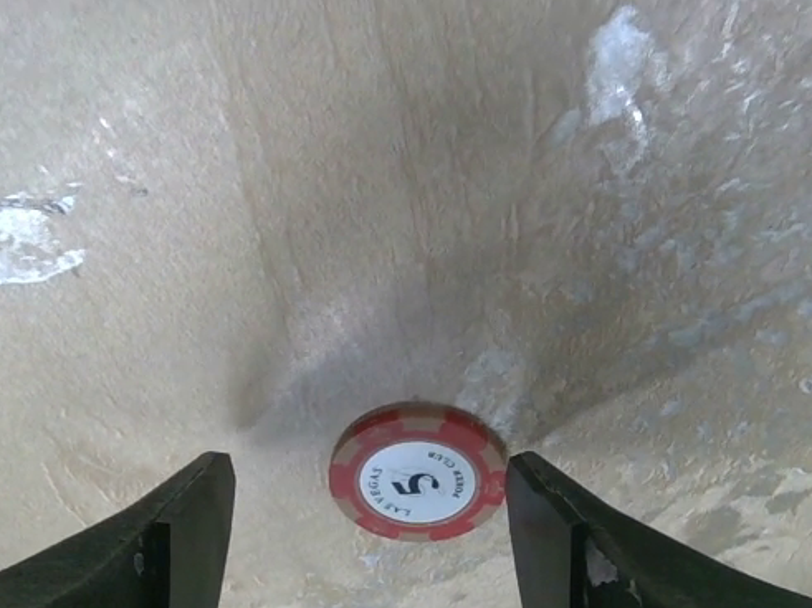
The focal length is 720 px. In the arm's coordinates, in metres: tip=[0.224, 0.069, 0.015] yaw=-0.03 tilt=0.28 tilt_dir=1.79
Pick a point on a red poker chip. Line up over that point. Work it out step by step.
Red poker chip: pixel (419, 455)
Spot straight below the gripper: (372, 443)
Offset right in the image ≈ 0.010 m
Offset up in the image ≈ -0.003 m
Image right, in the arm's axes = (cos(yaw), sin(yaw)) = (cos(-0.03), sin(-0.03)) = (1.000, -0.030)
Image up, in the arm's axes = (-sin(yaw), cos(yaw)) = (0.030, 1.000)
Move = offset right * image right + offset up * image up = 0.010 * (1.000, -0.030) + (-0.003) * (0.030, 1.000) = (0.010, -0.003) m
Target = tip + move = (0.224, 0.069) + (0.010, -0.003) = (0.234, 0.066) m
Distance to move = sqrt(0.010^2 + (-0.003)^2) = 0.010 m
Lined up to begin with (within 0.02 m)? 0.010 < 0.02, so yes
